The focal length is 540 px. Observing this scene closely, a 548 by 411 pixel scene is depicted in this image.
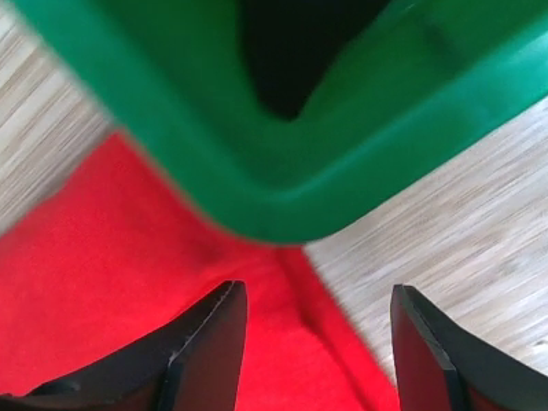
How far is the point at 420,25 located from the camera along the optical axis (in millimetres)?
113

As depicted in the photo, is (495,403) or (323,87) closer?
(495,403)

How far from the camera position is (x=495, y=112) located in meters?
0.082

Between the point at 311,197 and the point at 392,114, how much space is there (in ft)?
0.064

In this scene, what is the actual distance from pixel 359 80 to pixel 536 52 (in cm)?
4.1

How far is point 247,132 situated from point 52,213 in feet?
0.321

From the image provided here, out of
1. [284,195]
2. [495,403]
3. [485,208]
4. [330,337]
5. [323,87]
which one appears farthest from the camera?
[330,337]

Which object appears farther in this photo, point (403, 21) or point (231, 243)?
point (231, 243)

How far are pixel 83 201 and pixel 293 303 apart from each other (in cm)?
7.4

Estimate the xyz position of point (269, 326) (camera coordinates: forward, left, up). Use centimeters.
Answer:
(18.4, 0.1, -4.2)

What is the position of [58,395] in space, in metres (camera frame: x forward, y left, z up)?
(0.073, 0.028, -0.025)

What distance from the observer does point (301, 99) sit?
0.115m

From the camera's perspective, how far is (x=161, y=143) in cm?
9.3

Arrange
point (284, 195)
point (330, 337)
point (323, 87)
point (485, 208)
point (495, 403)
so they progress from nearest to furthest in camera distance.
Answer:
point (495, 403) → point (284, 195) → point (323, 87) → point (485, 208) → point (330, 337)

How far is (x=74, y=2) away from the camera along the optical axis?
86 millimetres

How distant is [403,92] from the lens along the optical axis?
92mm

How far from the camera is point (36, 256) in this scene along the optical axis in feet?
0.608

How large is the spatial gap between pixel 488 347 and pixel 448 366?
0.015 metres

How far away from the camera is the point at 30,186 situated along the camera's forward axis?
0.574 feet

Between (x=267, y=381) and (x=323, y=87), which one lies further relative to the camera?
(x=267, y=381)

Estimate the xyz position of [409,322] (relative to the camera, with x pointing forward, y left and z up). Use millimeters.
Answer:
(118, -31, -26)

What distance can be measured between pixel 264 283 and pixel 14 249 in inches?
3.31

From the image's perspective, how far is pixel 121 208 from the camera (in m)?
0.171
